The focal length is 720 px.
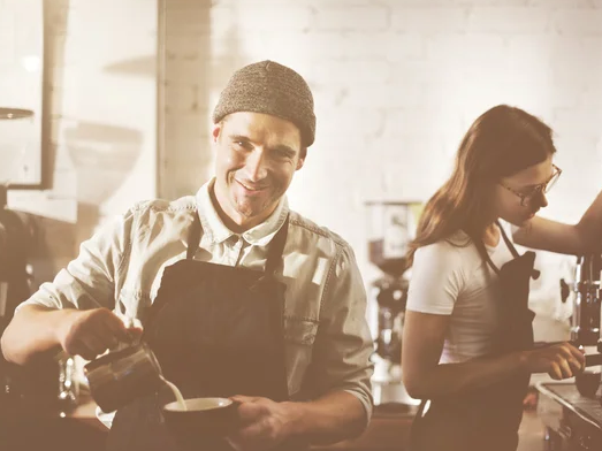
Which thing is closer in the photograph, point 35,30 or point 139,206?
point 139,206

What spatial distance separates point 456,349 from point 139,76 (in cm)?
137

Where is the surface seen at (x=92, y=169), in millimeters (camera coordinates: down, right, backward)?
(-182, -680, -2359)

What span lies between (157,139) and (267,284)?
103 centimetres

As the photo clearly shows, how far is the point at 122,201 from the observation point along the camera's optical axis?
2.35 metres

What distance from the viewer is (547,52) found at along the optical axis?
7.82ft

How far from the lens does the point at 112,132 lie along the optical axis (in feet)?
7.66

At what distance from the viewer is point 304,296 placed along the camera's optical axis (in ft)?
4.98

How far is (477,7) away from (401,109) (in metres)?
0.42

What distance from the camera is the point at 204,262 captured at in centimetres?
147

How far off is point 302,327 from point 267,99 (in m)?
0.48

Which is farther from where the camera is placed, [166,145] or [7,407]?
[166,145]

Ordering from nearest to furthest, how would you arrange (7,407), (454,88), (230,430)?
(230,430), (7,407), (454,88)

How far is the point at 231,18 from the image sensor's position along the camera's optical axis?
7.99 feet

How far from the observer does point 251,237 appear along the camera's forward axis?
60.2 inches

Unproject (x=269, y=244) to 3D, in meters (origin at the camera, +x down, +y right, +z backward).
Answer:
(0.04, -0.07, -1.54)

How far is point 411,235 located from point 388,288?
204 mm

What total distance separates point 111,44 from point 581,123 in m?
1.57

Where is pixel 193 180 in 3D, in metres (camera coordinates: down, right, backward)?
(-0.16, -0.37, -2.49)

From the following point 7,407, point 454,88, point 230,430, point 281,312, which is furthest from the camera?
point 454,88

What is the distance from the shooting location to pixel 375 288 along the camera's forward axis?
2.42m

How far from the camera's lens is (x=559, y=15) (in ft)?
7.76

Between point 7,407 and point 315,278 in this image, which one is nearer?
point 315,278
